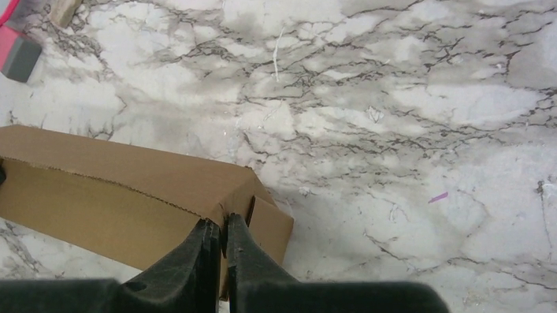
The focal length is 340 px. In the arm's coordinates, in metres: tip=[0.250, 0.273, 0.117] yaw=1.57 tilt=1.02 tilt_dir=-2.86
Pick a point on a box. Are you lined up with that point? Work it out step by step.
Box: pixel (117, 198)
Spot straight below the gripper: (261, 218)
Gap right in the image ≈ -0.076 m
Gap up in the image ≈ 0.013 m
Image right, in the arm's axes = (cos(yaw), sin(yaw)) = (cos(1.57), sin(1.57)) = (0.001, 1.000)
Image up, in the arm's axes = (-sin(yaw), cos(yaw)) = (-1.000, 0.001)
Move = gap right × image right + gap up × image up = -0.076 × (0.001, 1.000) + 0.013 × (-1.000, 0.001) = (-0.013, -0.076) m
Target = tip + move = (0.250, 0.273) + (-0.013, -0.076) = (0.237, 0.197) m
Distance to move = √((-0.013)² + (-0.076)²) = 0.077 m
Lined up (within 0.02 m)? 0.077 ≥ 0.02, so no
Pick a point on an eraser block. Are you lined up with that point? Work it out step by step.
Eraser block: pixel (12, 50)
Spot straight below the gripper: (261, 218)
Gap right in the image ≈ -0.268 m
Gap up in the image ≈ 0.164 m
Image right, in the arm's axes = (cos(yaw), sin(yaw)) = (cos(1.57), sin(1.57)) = (0.001, 1.000)
Image up, in the arm's axes = (-sin(yaw), cos(yaw)) = (-1.000, 0.001)
Move = gap right × image right + gap up × image up = -0.268 × (0.001, 1.000) + 0.164 × (-1.000, 0.001) = (-0.164, -0.268) m
Target = tip + move = (0.250, 0.273) + (-0.164, -0.268) = (0.086, 0.005) m
Distance to move = √((-0.164)² + (-0.268)²) = 0.314 m
Lined up (within 0.02 m)? 0.314 ≥ 0.02, so no
